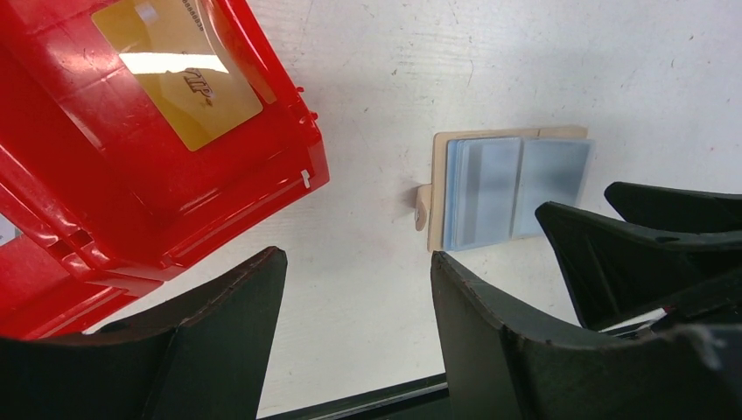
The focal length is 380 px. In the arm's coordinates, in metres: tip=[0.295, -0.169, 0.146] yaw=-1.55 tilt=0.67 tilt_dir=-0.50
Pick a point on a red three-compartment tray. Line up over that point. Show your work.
Red three-compartment tray: at (124, 203)
Going straight down, the gripper lands at: (303, 195)
Gap right in the picture ≈ -0.101 m
Gap up in the picture ≈ 0.001 m
Picture right, in the arm's axes = (cos(yaw), sin(yaw)) = (cos(-1.55), sin(-1.55)) = (0.021, -1.000)
Picture up, in the arm's axes = (-sin(yaw), cos(yaw)) = (1.000, 0.021)
Move = gap right × picture right + gap up × picture up = -0.101 × (0.021, -1.000) + 0.001 × (1.000, 0.021) = (-0.001, 0.101) m
New position = tip + move = (0.295, -0.169) + (-0.001, 0.101) = (0.294, -0.068) m
Distance to move = √((-0.001)² + 0.101²) = 0.101 m
Lined up already (within 0.02 m)? 0.101 ≥ 0.02, so no
